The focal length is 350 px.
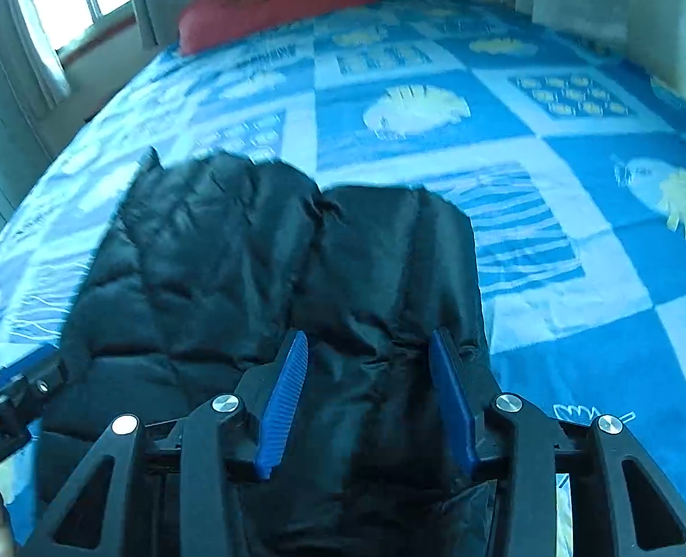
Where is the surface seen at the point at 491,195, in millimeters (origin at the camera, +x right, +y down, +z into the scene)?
(130, -72, 281)

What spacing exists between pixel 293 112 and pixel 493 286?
0.385m

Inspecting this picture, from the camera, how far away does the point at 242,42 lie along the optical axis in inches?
37.83

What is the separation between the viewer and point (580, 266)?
0.218 m

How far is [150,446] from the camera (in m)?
0.068

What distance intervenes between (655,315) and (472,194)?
19.0 cm

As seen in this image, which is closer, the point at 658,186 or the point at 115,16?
the point at 658,186

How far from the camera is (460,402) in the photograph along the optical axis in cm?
8.0

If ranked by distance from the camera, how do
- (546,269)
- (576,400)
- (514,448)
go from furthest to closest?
(546,269)
(576,400)
(514,448)

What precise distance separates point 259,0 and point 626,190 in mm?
1388

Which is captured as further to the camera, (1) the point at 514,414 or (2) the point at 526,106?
(2) the point at 526,106

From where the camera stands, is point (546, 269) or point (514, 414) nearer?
point (514, 414)

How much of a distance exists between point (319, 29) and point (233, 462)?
1.076 meters

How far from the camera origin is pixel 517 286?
0.225 m

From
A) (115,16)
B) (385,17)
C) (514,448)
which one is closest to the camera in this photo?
(514,448)

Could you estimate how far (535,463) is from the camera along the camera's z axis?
5.5cm

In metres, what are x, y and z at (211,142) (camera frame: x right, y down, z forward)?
(-0.200, -0.199, 0.466)

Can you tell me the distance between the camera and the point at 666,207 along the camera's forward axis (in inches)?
8.65

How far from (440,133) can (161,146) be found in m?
0.461

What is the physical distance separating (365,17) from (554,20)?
60.9 centimetres

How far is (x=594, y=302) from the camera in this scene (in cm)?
19.9

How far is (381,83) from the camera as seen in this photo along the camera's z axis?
469 mm

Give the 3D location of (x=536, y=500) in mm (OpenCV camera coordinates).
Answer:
(34, 42, 47)
